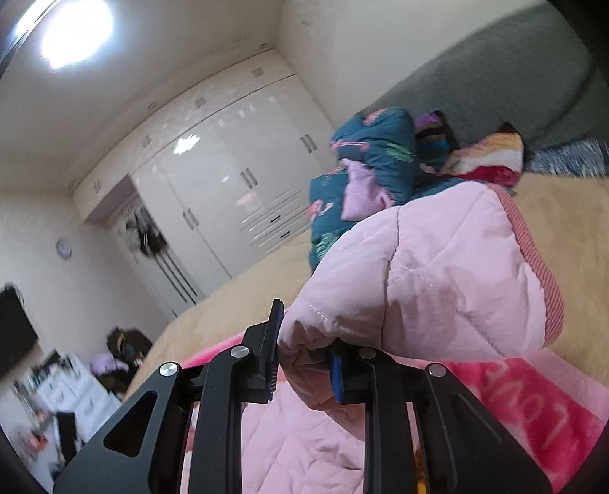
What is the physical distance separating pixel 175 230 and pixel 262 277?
1.697m

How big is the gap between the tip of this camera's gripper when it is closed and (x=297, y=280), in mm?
839

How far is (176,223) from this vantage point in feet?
7.802

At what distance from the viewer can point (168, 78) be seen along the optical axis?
170.8 centimetres

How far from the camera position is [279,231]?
2625 millimetres

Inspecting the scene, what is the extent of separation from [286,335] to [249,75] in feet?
10.148

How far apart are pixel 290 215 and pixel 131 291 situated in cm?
245.1

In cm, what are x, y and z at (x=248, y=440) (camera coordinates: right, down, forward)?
(-9.2, 32.3, 28.9)

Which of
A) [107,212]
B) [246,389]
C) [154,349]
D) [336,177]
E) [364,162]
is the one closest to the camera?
[246,389]

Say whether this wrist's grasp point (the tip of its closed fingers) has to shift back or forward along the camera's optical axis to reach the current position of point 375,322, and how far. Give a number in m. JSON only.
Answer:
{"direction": "back", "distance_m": 0.047}

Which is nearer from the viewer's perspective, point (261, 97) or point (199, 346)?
point (199, 346)

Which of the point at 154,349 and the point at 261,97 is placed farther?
the point at 261,97

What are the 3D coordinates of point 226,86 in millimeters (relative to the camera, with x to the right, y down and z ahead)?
(-910, -1968, 2184)

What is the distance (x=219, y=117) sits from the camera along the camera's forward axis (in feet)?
7.400

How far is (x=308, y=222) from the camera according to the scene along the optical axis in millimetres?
2668

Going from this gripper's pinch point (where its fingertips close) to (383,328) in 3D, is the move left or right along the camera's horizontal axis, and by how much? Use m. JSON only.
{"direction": "right", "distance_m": 0.031}

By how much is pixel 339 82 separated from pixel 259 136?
3.514 feet

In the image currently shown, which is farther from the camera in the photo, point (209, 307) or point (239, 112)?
point (239, 112)

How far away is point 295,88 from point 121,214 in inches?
117.93

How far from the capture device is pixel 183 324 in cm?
133.1

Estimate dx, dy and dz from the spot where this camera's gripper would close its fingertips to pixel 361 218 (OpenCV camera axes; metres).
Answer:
(0.205, -0.147, 0.674)

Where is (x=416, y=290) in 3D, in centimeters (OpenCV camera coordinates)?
(4.4, 1.5, 8.2)

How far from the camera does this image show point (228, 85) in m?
2.187

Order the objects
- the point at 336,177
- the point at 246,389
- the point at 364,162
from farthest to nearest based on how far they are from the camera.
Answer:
the point at 336,177, the point at 364,162, the point at 246,389

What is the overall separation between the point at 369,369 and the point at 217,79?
123.75 inches

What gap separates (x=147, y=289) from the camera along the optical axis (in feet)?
9.759

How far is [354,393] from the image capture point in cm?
6.1
